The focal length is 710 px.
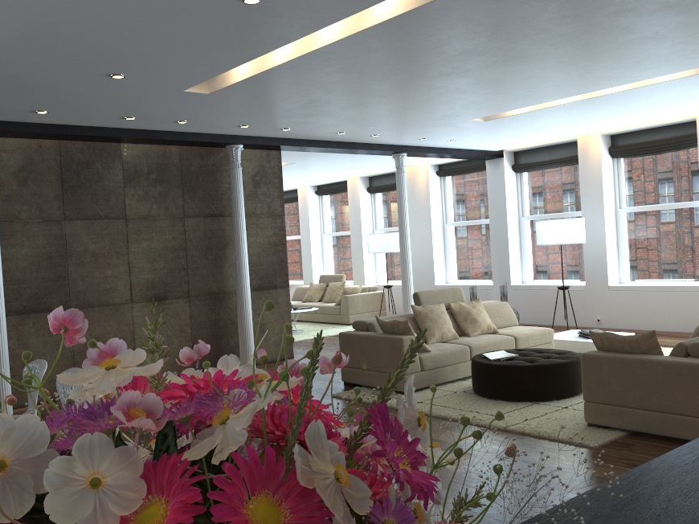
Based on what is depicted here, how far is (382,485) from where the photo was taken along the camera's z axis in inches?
22.0

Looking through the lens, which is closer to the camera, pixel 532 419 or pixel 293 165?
pixel 532 419

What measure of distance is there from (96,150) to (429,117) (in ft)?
12.9

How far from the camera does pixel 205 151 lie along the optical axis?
9105mm

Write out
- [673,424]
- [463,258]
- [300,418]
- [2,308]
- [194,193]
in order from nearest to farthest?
[300,418] → [673,424] → [2,308] → [194,193] → [463,258]

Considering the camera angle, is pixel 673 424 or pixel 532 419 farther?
pixel 532 419

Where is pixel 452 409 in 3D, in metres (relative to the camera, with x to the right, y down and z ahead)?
(0.91, 1.31, 6.33)

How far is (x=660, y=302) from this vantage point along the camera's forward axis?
10401 millimetres

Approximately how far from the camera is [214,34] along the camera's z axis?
4772 millimetres

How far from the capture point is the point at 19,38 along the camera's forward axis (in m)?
4.59

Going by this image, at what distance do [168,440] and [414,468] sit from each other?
18cm

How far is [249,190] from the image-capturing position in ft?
31.2

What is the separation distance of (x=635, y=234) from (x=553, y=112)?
3.29 meters

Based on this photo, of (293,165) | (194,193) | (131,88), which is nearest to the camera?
(131,88)

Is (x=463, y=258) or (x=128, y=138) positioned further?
(x=463, y=258)

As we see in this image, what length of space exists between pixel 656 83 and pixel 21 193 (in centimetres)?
680

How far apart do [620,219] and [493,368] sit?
564 centimetres

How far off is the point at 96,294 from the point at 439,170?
7.68m

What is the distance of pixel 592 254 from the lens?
11.2 meters

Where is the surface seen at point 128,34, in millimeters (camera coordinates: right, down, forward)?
(-1449, -1497, 4657)

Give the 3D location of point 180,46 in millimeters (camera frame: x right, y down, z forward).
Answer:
(-1191, -1519, 4995)

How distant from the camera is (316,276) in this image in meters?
16.8

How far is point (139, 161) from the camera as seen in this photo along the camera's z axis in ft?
28.0
